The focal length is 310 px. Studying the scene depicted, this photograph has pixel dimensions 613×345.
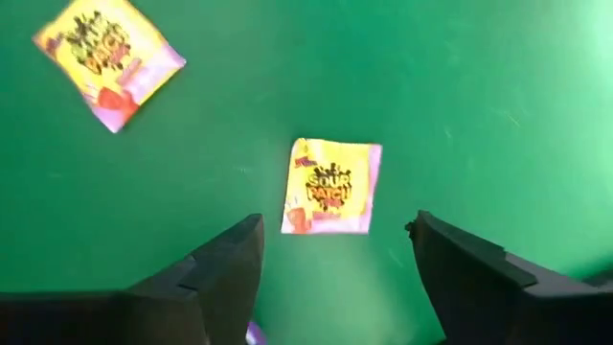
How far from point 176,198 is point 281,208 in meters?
0.089

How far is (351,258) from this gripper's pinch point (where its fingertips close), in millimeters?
199

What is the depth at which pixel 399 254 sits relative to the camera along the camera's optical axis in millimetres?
301

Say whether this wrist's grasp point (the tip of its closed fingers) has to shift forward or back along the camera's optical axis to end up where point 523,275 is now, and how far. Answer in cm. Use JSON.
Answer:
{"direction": "back", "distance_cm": 4.7}

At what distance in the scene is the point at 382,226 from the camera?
0.292 m

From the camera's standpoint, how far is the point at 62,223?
256mm

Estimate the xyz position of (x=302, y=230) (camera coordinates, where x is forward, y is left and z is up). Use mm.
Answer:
(279, 9, -52)

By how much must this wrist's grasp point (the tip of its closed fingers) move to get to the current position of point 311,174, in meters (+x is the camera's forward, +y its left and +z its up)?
(0.157, 0.011, 0.016)

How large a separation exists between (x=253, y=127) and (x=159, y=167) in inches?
3.31

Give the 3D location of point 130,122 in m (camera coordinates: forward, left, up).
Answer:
(0.245, 0.144, 0.040)

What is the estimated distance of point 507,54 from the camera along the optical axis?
0.882 ft

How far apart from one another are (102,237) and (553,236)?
433 mm

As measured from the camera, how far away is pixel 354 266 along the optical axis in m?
0.298

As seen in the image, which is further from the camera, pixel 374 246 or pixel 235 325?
pixel 374 246

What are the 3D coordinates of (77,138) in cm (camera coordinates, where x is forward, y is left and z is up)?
(24.2, 18.6, 2.7)

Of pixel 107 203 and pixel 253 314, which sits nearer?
pixel 107 203

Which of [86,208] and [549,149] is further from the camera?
[549,149]

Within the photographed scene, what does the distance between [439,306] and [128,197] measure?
0.255 metres

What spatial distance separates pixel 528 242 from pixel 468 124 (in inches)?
5.76

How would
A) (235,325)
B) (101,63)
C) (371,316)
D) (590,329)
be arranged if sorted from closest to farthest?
(590,329) → (235,325) → (101,63) → (371,316)

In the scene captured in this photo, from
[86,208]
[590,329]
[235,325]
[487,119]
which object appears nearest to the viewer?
[590,329]

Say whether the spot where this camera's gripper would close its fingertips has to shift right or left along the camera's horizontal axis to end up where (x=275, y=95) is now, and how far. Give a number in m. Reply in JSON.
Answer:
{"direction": "left", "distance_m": 0.041}

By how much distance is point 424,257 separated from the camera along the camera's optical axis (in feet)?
0.308

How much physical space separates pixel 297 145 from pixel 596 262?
348 millimetres

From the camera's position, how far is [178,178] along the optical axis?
0.259 metres

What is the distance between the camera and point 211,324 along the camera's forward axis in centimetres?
6.1

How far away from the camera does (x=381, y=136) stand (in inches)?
10.72
